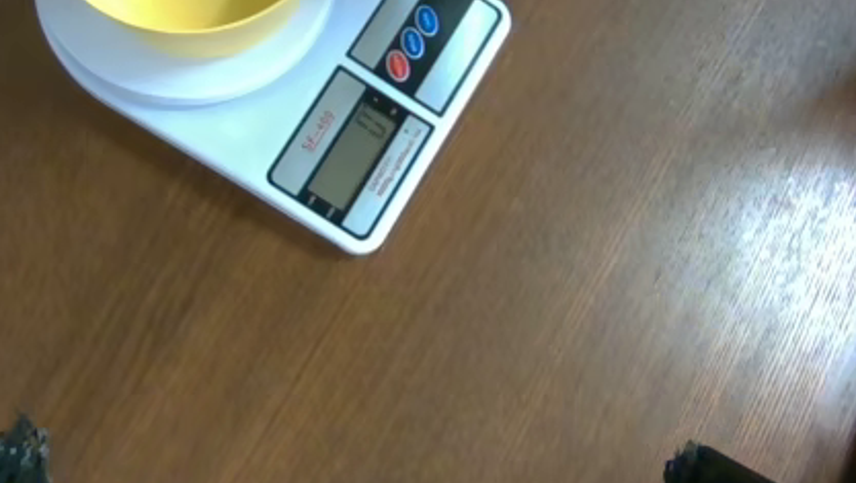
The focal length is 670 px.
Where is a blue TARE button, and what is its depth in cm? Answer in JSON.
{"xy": [428, 19], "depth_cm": 33.5}
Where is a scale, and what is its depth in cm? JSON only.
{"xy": [317, 116], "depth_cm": 31.8}
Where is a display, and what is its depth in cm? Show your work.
Pixel: (368, 132)
Edge pixels: (324, 200), (379, 113)
Size in pixels = √((379 − 324)² + (200 − 113)²) = 103 px
True size ≈ 5.0 cm
Depth = focal length × true size / size in pixels = 670 × 5.0 / 103 = 32.5 cm
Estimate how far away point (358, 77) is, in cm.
32.4
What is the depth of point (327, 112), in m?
0.32
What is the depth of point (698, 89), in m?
0.36
